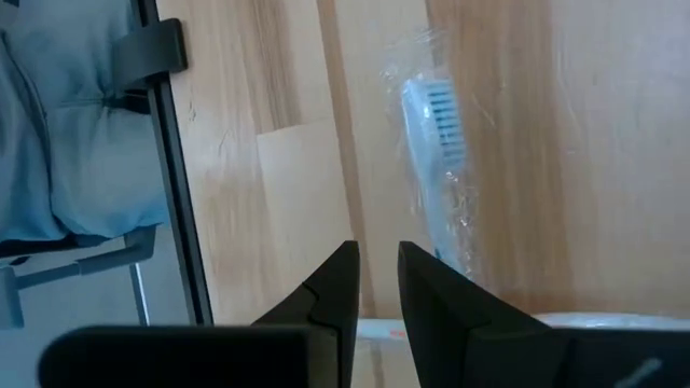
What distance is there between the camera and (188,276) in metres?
0.204

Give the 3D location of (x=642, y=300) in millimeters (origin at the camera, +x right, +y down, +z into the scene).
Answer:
(92, 32, 107)

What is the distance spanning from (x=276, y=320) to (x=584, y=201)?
104mm

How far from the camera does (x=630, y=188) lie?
0.105m

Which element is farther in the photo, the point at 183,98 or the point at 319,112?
the point at 183,98

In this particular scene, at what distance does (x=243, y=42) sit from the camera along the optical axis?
16.7 centimetres

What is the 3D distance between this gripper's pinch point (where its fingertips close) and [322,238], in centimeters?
5.5

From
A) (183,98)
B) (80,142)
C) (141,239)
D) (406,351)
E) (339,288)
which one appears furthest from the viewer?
(141,239)

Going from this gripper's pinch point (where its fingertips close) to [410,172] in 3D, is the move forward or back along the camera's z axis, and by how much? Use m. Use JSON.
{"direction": "forward", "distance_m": 0.028}

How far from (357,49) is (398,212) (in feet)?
0.223

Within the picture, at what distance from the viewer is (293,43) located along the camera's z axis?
0.154 metres

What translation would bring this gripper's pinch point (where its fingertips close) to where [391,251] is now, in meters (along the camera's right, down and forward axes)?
(0.009, 0.004, 0.035)

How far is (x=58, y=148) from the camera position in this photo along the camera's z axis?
0.567 metres

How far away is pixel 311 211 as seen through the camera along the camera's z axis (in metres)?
0.161

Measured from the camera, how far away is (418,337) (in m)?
0.083

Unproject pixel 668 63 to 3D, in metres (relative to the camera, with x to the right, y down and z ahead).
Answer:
(0.091, -0.037, 0.097)

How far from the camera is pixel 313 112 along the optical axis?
15.4cm

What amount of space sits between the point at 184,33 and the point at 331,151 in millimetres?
108

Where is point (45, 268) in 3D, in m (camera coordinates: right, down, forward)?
(-0.735, 0.179, 0.851)

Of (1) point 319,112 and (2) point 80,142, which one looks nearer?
(1) point 319,112

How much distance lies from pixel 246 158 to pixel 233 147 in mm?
10

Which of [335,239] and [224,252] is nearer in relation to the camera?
[335,239]

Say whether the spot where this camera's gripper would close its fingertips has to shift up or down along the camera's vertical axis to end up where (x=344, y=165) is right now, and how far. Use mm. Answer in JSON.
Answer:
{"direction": "up", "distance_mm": 32}

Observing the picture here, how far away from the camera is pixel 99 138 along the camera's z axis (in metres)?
0.582

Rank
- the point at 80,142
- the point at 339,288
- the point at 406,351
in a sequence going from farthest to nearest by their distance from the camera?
the point at 80,142
the point at 406,351
the point at 339,288

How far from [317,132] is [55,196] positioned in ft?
2.122

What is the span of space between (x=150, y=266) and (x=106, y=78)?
105.3 cm
